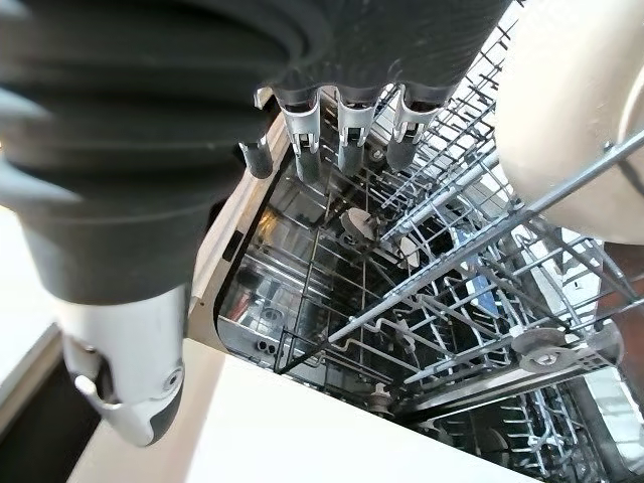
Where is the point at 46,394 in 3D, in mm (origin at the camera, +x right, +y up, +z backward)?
(-84, -44, -101)

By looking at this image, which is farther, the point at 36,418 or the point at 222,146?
the point at 36,418

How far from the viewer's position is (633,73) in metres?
0.10

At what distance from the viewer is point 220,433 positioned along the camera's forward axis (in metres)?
0.13

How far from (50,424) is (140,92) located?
10.9cm

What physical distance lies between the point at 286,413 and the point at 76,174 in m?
0.13

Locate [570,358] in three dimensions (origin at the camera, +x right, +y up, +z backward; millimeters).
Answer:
(153, -59, -186)

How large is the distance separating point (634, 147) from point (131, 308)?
0.508 feet

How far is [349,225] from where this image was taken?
16.95 inches

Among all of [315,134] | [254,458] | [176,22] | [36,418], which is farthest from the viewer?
[315,134]

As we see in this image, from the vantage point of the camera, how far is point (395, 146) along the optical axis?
0.559 ft

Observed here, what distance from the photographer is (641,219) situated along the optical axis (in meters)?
0.15

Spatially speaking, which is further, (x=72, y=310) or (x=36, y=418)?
(x=36, y=418)

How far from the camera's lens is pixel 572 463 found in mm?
343

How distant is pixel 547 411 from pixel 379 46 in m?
0.43

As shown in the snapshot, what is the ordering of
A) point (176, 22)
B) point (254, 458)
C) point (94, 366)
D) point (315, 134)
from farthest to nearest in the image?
point (315, 134) → point (254, 458) → point (94, 366) → point (176, 22)

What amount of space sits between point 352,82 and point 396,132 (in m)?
0.08

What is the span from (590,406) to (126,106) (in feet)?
1.61

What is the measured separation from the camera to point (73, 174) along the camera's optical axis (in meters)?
0.05

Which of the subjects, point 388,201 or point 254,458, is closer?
point 254,458

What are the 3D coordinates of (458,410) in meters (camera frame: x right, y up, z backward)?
(0.117, -0.119, -0.248)

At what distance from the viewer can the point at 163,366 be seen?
0.08 meters

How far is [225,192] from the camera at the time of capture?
0.06 metres
